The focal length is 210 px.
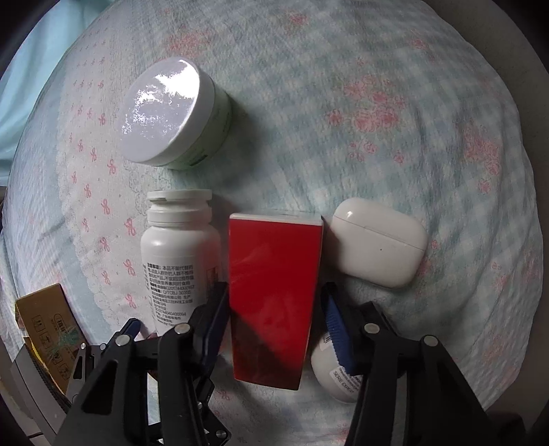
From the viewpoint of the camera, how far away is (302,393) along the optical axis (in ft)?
0.455

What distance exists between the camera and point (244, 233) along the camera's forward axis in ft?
0.302

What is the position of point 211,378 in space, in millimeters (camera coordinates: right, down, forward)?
(-60, 137, 159)

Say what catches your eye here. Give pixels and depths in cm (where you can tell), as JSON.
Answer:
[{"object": "bed cover", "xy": [343, 85], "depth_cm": 10.1}, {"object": "capless white bottle", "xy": [178, 254], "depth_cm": 9.5}, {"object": "red box", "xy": [274, 294], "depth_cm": 9.4}, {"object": "cardboard box", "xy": [47, 325]}, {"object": "earbud case", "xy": [377, 243], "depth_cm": 9.9}]

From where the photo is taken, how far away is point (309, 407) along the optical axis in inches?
5.43

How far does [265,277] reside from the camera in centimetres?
9.4

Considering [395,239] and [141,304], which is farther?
[141,304]

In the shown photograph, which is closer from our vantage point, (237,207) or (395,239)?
(395,239)

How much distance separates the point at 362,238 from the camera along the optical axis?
0.101 meters

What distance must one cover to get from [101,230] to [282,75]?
20.4 cm

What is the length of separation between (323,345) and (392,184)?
99 millimetres

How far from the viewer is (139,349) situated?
0.066 meters

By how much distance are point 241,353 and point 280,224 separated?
0.250ft

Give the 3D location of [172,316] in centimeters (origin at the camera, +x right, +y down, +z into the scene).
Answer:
(-5.6, 4.5, 10.0)

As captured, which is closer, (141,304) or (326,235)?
(326,235)

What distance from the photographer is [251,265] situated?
0.094 meters

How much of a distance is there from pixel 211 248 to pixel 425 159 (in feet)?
0.449

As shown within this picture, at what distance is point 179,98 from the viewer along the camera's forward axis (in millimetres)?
82
